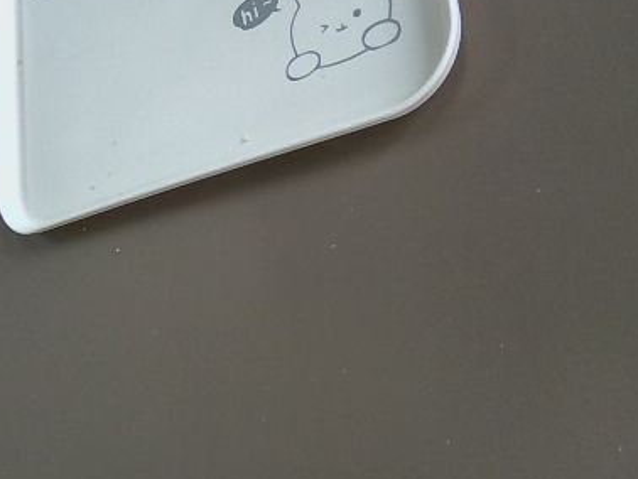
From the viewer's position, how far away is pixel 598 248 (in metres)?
0.284

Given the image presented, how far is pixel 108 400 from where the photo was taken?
415 millimetres

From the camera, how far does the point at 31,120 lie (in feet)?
1.567

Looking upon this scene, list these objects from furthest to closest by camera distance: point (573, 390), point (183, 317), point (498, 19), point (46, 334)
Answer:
point (46, 334)
point (183, 317)
point (498, 19)
point (573, 390)

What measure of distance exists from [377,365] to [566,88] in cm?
13.0

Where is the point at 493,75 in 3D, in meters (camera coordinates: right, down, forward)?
(0.068, -0.064, 0.311)

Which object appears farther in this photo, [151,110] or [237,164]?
[151,110]

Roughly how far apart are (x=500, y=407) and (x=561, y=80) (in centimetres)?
12.3

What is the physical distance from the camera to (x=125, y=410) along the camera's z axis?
40.6 centimetres

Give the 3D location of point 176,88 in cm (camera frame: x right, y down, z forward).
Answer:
(-7.5, -8.0, 40.6)

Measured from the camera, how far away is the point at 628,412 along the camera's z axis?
0.897 feet

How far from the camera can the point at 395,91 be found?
0.332 m

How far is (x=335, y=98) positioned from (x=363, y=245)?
2.67 inches

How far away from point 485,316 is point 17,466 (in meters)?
0.303

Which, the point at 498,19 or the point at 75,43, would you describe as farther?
the point at 75,43

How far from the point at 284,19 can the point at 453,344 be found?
17.2 cm

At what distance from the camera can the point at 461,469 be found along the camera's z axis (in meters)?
0.303

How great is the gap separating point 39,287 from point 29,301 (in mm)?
13

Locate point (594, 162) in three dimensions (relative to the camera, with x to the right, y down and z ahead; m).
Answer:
(0.097, -0.027, 0.287)

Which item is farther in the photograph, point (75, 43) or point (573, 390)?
point (75, 43)

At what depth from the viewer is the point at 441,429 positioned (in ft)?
1.013

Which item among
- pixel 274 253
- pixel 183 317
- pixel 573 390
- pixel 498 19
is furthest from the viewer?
pixel 183 317

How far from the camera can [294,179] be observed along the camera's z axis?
14.16 inches
